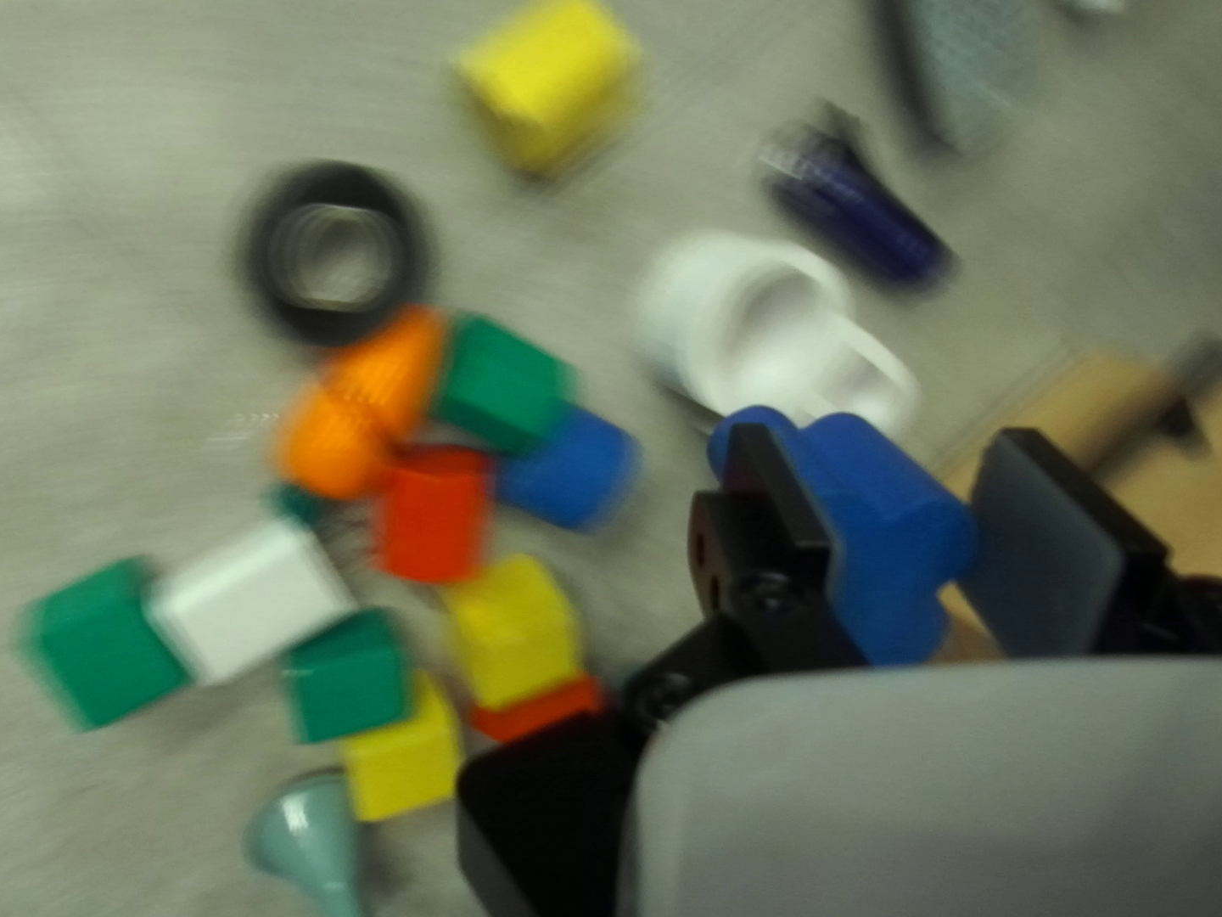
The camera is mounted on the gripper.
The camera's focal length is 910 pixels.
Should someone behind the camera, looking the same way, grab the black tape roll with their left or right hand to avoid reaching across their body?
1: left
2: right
1
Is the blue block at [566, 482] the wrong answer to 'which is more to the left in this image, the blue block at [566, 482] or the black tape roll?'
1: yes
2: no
1
